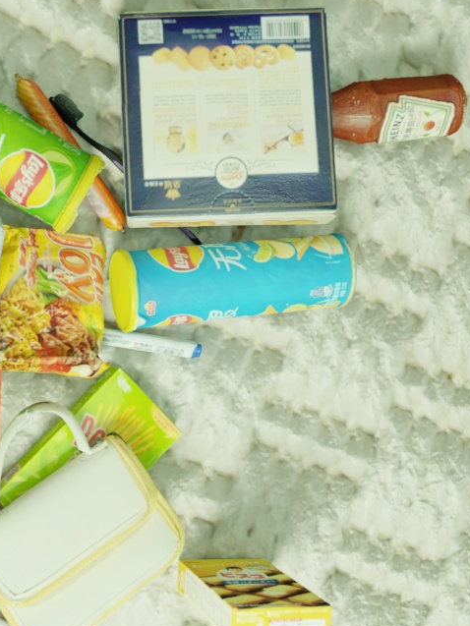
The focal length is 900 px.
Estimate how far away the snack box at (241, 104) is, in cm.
77.7
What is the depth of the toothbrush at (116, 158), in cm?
80.2
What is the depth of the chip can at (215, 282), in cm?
80.0
